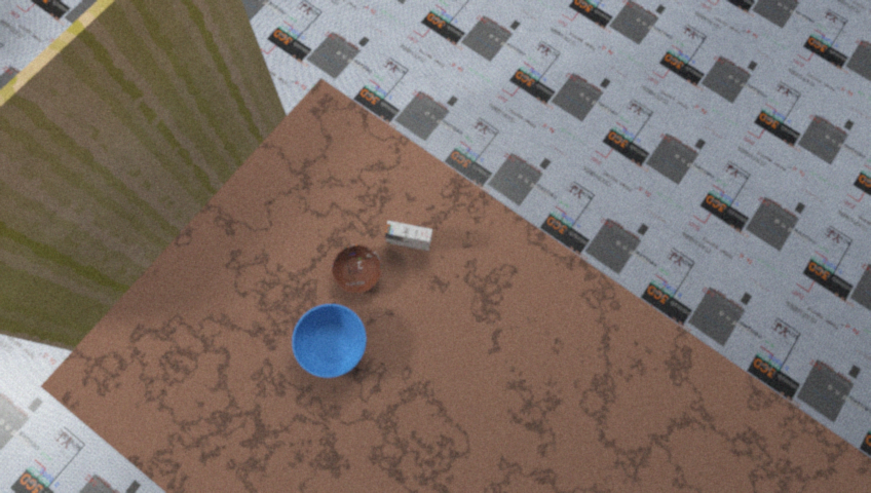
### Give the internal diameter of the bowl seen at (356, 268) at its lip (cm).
8.7

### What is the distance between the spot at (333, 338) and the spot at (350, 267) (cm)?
13.5

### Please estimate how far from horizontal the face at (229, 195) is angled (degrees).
0

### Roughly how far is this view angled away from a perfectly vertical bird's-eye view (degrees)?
17

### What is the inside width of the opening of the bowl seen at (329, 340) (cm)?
12.1

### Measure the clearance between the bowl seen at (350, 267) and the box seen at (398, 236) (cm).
3.2

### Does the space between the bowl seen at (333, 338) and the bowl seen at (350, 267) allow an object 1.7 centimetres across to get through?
Yes

